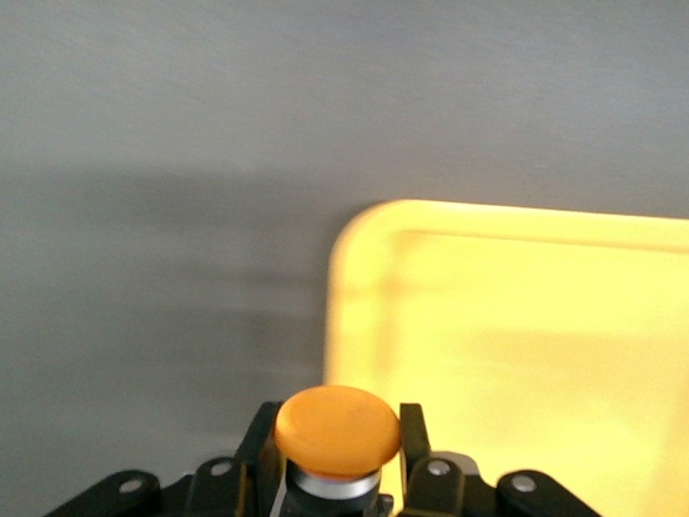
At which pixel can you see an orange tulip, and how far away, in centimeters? not in this picture
